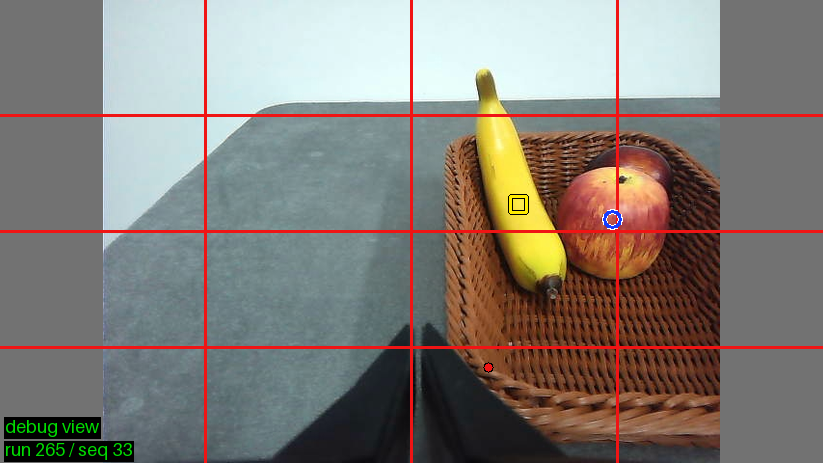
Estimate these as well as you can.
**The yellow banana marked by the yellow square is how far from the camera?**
0.312 metres

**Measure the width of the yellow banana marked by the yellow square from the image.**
0.038 metres

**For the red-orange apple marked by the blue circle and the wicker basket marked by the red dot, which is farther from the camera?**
the red-orange apple

